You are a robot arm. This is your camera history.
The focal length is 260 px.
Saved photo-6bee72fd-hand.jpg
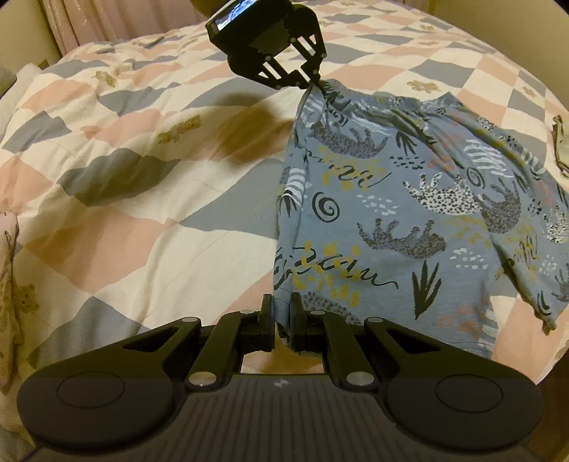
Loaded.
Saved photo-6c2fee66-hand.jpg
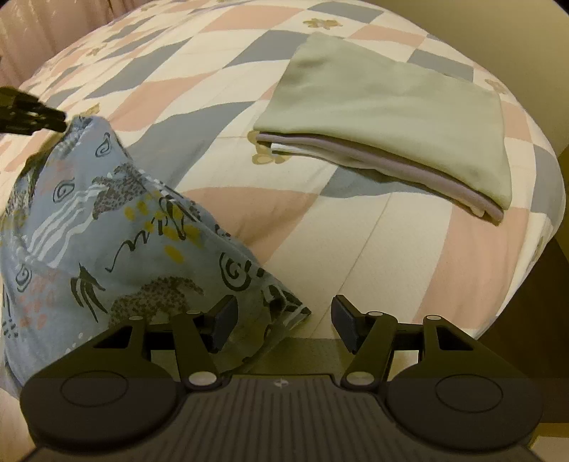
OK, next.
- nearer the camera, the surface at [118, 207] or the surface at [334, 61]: the surface at [118, 207]
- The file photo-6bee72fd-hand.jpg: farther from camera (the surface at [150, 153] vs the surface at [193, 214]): the surface at [150, 153]
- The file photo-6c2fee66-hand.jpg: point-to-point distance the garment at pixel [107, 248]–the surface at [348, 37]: 48cm
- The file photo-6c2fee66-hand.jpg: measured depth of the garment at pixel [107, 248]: 18cm
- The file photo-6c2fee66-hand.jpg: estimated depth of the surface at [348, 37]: 36cm
